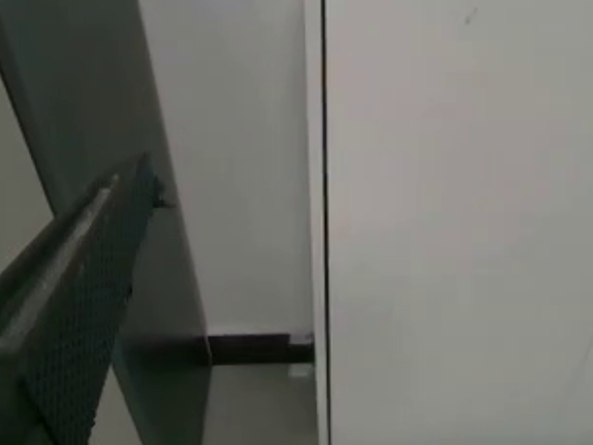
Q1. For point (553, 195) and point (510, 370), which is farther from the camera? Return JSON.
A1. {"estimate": "point (510, 370)"}

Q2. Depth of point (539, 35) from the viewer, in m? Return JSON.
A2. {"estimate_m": 0.323}

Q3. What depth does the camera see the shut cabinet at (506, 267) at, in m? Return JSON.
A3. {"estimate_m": 0.446}

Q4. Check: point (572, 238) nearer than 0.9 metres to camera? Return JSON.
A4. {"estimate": true}

